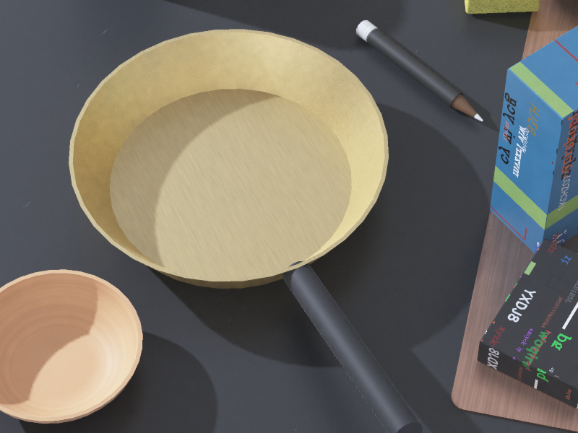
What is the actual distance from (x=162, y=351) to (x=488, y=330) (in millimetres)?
236

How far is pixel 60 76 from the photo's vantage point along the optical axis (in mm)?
1543

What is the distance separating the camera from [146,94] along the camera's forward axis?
150.7 cm

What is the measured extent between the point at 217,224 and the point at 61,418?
8.41 inches

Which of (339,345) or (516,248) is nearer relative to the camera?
(339,345)

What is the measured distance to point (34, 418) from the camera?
1318 mm

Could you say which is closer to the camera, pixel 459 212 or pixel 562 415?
pixel 562 415

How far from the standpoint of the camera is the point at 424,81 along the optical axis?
1522 millimetres

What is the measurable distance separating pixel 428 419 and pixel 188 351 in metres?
0.181

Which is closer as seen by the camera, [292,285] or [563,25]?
[292,285]

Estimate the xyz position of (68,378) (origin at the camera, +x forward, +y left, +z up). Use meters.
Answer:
(1.372, 0.157, -0.116)

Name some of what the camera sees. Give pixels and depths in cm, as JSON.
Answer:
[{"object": "bowl", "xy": [64, 346], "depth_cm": 138.8}]

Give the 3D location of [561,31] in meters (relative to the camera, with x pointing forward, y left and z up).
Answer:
(1.563, -0.221, 0.151)

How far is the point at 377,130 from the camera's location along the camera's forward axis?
1.455 metres

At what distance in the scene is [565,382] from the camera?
133.8cm

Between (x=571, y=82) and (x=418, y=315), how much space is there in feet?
0.694

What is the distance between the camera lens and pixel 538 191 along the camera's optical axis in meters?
1.378

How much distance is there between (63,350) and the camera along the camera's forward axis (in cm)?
138.6
